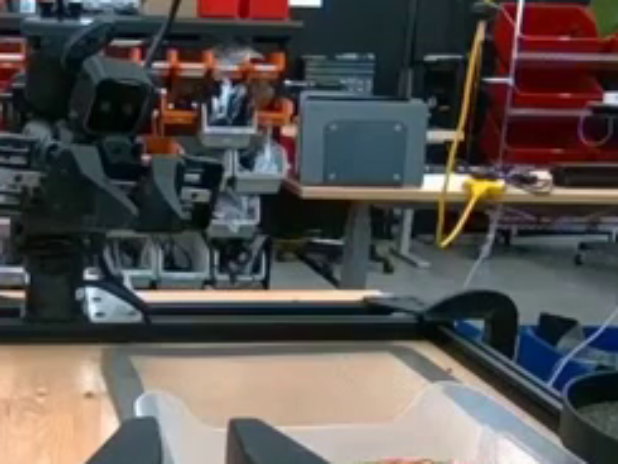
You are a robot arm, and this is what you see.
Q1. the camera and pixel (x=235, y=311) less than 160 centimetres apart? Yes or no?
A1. Yes.

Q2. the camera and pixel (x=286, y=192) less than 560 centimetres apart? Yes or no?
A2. Yes.

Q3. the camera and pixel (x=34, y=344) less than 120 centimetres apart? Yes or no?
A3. Yes.

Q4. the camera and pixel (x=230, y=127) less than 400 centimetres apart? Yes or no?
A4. Yes.

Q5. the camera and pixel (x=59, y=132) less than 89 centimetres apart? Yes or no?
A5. Yes.

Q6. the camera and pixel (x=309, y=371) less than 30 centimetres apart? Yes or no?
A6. No.

